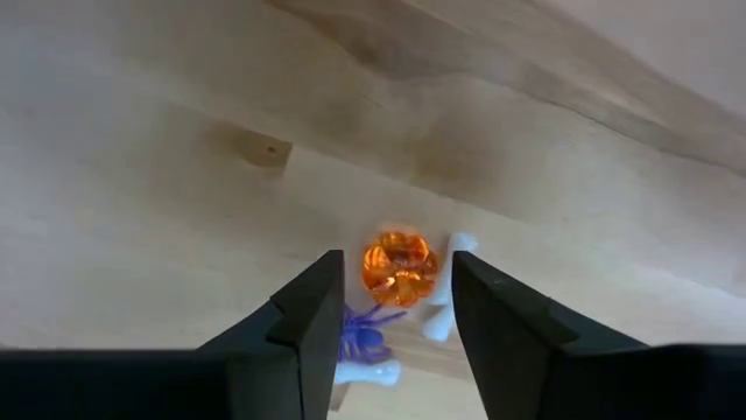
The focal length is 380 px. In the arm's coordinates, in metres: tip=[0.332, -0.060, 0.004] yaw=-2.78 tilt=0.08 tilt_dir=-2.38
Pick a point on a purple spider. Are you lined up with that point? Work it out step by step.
Purple spider: at (364, 334)
Spot straight below the gripper: (401, 257)
Error right in the picture ≈ -0.012 m
Error up in the picture ≈ -0.029 m
Picture right, in the arm's axes = (cos(yaw), sin(yaw)) = (cos(-2.78), sin(-2.78)) = (-0.935, -0.354)
Picture up, in the arm's axes = (-sin(yaw), cos(yaw)) = (0.354, -0.935)
Move = error right × picture right + error up × picture up = -0.012 × (-0.935, -0.354) + (-0.029) × (0.354, -0.935) = (0.001, 0.031) m
Target = tip + move = (0.332, -0.060) + (0.001, 0.031) = (0.333, -0.029) m
Length of the move = √(0.001² + 0.031²) = 0.031 m
Lined up (within 0.02 m)? 0.031 ≥ 0.02, so no
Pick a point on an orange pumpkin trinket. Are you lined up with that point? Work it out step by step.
Orange pumpkin trinket: at (399, 267)
Spot straight below the gripper: (401, 257)
Error right in the picture ≈ -0.001 m
Error up in the picture ≈ -0.003 m
Picture right, in the arm's axes = (cos(yaw), sin(yaw)) = (cos(-2.78), sin(-2.78)) = (-0.935, -0.354)
Picture up, in the arm's axes = (-sin(yaw), cos(yaw)) = (0.354, -0.935)
Move = error right × picture right + error up × picture up = -0.001 × (-0.935, -0.354) + (-0.003) × (0.354, -0.935) = (0.000, 0.003) m
Target = tip + move = (0.332, -0.060) + (0.000, 0.003) = (0.332, -0.057) m
Length of the move = √(0.000² + 0.003²) = 0.003 m
Lined up (within 0.02 m)? 0.003 < 0.02, so yes
